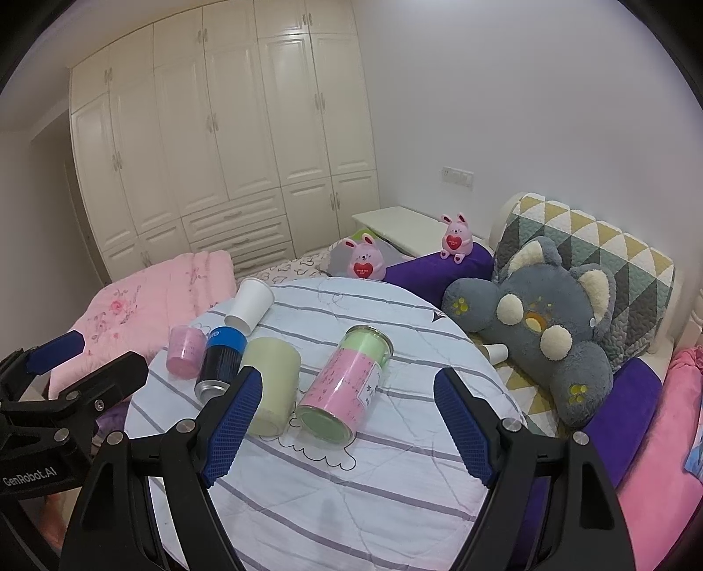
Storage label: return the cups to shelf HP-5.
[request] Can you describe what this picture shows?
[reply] A black gripper with blue pads is in front of a round table holding several cups and containers, in a bedroom with tall pale cabinets, plush cushions and pink bedding.
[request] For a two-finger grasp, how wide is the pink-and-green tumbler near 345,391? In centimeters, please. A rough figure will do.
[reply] 6
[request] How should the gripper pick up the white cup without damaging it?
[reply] Close the jaws gently around its sides so that it doesn't get crushed.
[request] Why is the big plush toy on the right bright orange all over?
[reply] It isn't; it's mostly grey.
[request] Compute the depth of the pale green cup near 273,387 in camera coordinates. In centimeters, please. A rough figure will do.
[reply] 28
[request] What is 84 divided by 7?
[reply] It's 12.
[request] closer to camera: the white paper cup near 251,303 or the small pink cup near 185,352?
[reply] small pink cup
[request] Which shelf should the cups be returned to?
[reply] Shelf HP-5
